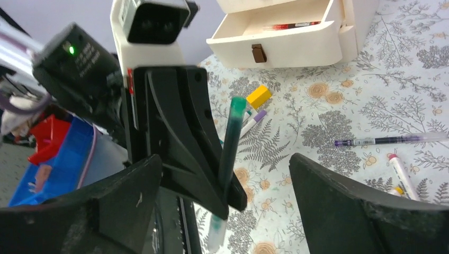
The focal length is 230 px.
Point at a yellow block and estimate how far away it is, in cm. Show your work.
Position in the image: (259, 96)
Edges: (250, 104), (268, 89)
Size in the image = sqrt((268 - 250)^2 + (104 - 89)^2) = 23 px
Real size ≈ 5.0 cm
Depth = focal length * real size / size in the image = 230 * 5.0 / 23 = 50.0 cm
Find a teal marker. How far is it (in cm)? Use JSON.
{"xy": [238, 112], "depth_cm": 14.1}
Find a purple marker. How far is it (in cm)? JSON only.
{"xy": [253, 121], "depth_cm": 50.0}
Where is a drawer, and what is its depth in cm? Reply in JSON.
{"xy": [299, 47], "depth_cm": 38.2}
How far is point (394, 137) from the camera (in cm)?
34.0
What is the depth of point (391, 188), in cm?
31.6
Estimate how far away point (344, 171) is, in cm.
36.0
